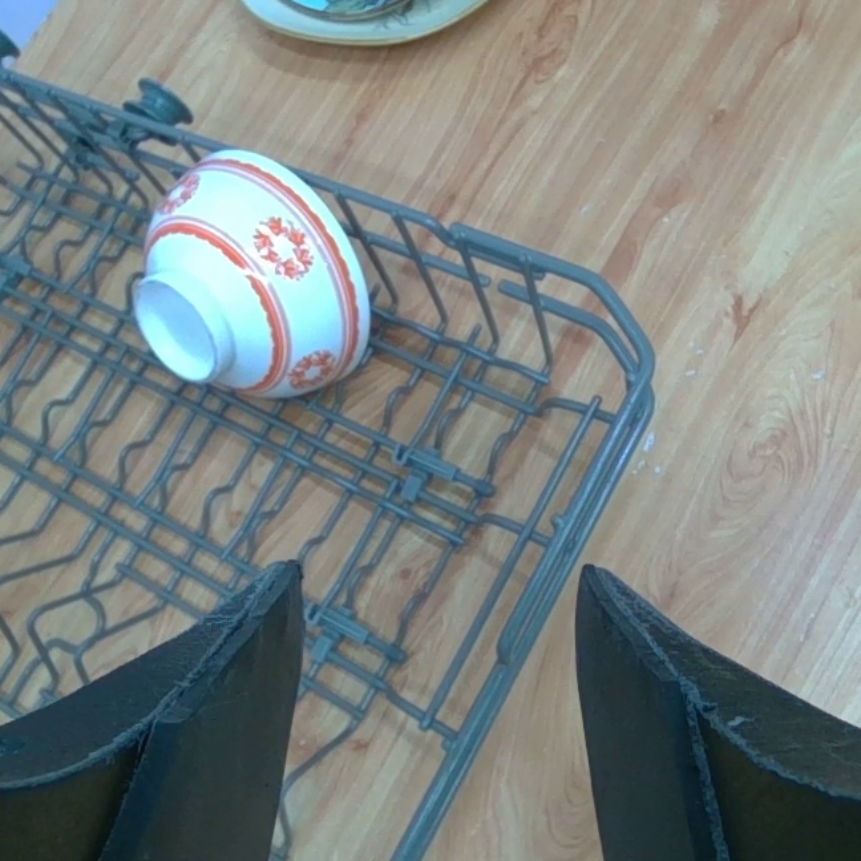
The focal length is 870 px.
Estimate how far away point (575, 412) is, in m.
0.40
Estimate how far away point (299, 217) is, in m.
0.35
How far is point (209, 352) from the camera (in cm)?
35.8
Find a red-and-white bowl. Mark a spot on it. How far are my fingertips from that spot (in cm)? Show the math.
Where the fingertips would meet: at (438, 594), depth ~ 14.9 cm
Red-and-white bowl: at (259, 267), depth ~ 34.4 cm
Ahead = object depth - fingertip depth = 34.4 - 14.9 = 19.5 cm
Right of the fingertips ~ -7.2 cm
Down from the fingertips ~ -10.5 cm
Distance = sqrt(ahead**2 + right**2 + down**2) = sqrt(19.5**2 + (-7.2)**2 + (-10.5)**2) = 23.3 cm
